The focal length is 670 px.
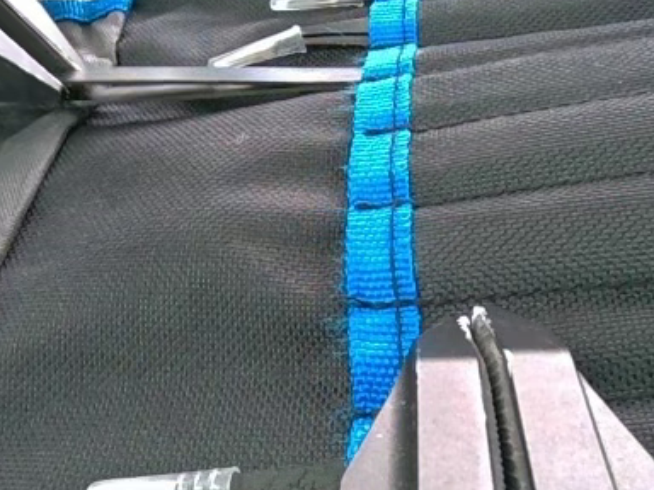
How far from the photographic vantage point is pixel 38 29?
6.53 inches

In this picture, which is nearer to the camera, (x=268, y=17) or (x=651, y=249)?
(x=651, y=249)

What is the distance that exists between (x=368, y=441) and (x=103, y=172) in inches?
4.42

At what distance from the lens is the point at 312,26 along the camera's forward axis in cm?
17.3

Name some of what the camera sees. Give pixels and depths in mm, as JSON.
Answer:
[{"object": "tool roll", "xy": [578, 138], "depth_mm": 120}]

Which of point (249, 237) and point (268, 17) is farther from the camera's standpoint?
point (268, 17)

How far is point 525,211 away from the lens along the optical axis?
4.47 inches

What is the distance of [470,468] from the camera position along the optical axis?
6.1 cm

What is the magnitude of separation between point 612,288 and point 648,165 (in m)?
0.027

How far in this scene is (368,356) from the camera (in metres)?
0.110

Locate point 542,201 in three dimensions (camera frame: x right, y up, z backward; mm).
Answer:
(38, 8, -114)

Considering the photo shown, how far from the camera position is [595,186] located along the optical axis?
113mm

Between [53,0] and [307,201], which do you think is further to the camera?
[53,0]

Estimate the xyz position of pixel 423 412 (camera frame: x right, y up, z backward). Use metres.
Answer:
(0.010, -0.018, -0.068)

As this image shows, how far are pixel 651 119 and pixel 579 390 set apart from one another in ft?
0.232

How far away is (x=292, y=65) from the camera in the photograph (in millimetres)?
171

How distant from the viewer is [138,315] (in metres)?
0.127
